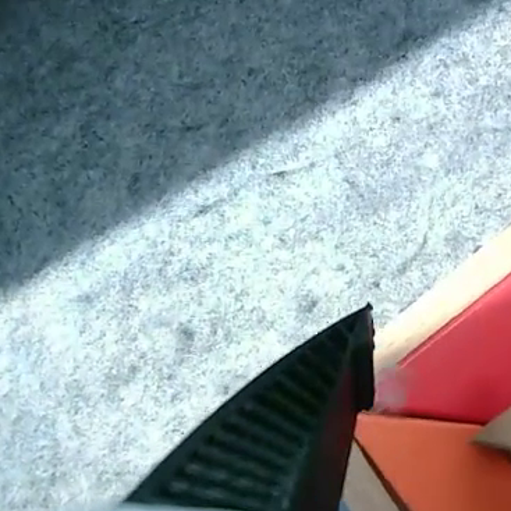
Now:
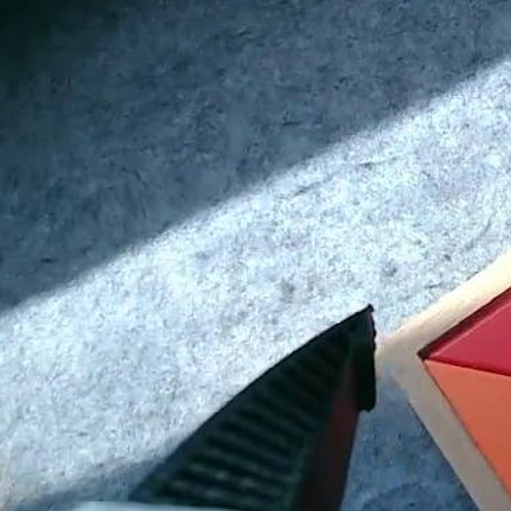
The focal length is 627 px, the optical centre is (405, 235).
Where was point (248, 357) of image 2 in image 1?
[140, 424]
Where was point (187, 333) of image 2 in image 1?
[68, 397]
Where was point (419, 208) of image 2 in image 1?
[342, 224]
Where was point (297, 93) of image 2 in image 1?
[198, 91]
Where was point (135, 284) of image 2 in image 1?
[8, 338]
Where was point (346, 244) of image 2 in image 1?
[255, 274]
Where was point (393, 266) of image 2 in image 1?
[311, 299]
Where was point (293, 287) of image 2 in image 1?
[192, 332]
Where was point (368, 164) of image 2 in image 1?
[281, 174]
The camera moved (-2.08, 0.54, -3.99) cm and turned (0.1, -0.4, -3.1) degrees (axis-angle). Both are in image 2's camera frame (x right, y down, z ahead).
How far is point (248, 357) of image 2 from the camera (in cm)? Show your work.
In image 1: (140, 424)
Lens distortion: small
Corrected for the turn = (140, 424) rotated by (-0.1, 0.4, 3.1) degrees = (135, 410)
Parallax in x = 135 − 248 = -113 px
Pixels from centre = 135 − 405 = -270 px
Depth = (focal length × move right − pixels from centre × move ahead) ÷ parallax = (627 × (-2.08) − (-270) × (-3.99)) ÷ (-113) = (-1304.16 − 1077.3) ÷ (-113) = -2381.46 ÷ (-113) = 21.1 cm
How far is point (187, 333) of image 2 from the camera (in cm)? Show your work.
In image 1: (68, 397)
Lens distortion: small
Corrected for the turn = (68, 397) rotated by (-0.1, 0.4, 3.1) degrees = (65, 379)
Parallax in x = 65 − 187 = -122 px
Pixels from centre = 65 − 405 = -340 px
Depth = (focal length × move right − pixels from centre × move ahead) ÷ parallax = (627 × (-2.08) − (-340) × (-3.99)) ÷ (-122) = (-1304.16 − 1356.6) ÷ (-122) = -2660.76 ÷ (-122) = 21.8 cm
